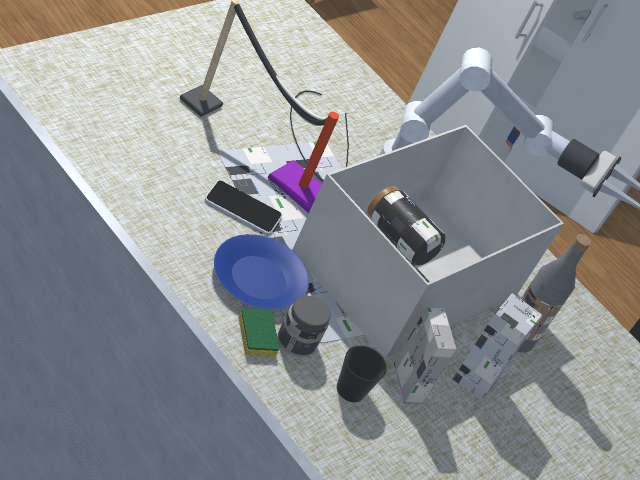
camera-to-spot at pixel (414, 124) distance (metres) = 2.82
camera-to-bottle at (553, 288) distance (metres) = 2.53
camera-to-sponge at (258, 333) distance (metres) = 2.43
camera-to-jar at (406, 225) distance (metres) = 2.51
camera-to-spot at pixel (472, 63) distance (metres) = 2.71
camera-to-spot at pixel (289, 168) distance (metres) = 2.79
camera range to the spot at pixel (568, 235) (metres) = 4.24
the spot at pixel (460, 106) distance to camera (metres) = 4.14
